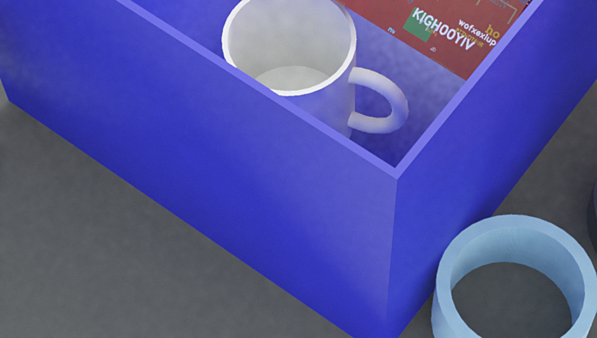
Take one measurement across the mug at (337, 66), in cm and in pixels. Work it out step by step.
Physical span: about 11.9 cm
Endpoints: (239, 4), (407, 111)
Apparent span = sqrt((407 - 239)^2 + (111 - 4)^2) = 199 px
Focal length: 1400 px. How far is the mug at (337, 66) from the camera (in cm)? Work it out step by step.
Distance from the camera = focal length * physical span / apparent span = 1400 * 11.9 / 199 = 83.7 cm
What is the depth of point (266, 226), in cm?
78.6
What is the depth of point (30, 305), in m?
0.85
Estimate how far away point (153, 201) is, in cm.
88.0
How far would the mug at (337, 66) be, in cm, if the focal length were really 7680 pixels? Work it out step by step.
Distance from the camera = focal length * physical span / apparent span = 7680 * 11.9 / 199 = 459.3 cm
